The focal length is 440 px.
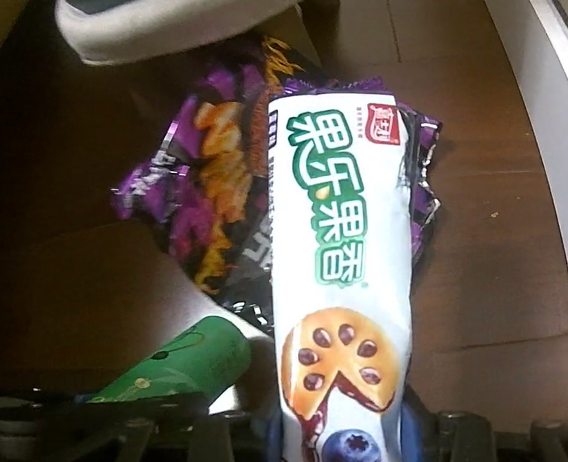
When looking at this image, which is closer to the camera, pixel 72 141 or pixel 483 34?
pixel 483 34

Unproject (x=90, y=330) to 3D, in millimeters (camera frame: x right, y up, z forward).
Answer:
(-189, -89, 389)

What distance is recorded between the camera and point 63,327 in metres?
0.402

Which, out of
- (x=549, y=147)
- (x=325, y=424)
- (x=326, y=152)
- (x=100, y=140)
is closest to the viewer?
(x=325, y=424)

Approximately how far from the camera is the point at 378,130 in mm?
139

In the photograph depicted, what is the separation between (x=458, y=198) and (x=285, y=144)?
9.43 inches

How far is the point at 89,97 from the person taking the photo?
0.531 metres

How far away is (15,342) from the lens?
0.418m

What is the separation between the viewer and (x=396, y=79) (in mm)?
404

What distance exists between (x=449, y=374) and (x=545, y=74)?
0.243m

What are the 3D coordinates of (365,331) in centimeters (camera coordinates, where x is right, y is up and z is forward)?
(2.2, -2.8, 11.9)

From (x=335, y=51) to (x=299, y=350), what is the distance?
0.395 meters

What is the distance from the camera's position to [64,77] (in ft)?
1.887

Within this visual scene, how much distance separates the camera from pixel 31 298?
1.412 ft

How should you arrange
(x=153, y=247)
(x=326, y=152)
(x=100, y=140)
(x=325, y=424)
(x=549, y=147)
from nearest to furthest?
1. (x=325, y=424)
2. (x=326, y=152)
3. (x=549, y=147)
4. (x=153, y=247)
5. (x=100, y=140)

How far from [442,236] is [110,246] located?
0.310 m

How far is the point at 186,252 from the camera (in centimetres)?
31.6

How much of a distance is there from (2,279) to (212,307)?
1.000 ft

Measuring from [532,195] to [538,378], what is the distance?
0.148 metres

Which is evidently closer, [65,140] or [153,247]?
[153,247]

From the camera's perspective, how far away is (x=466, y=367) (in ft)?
0.931

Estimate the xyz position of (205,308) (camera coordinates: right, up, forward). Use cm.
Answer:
(-6.7, -6.3, 36.1)

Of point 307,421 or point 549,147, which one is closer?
point 307,421
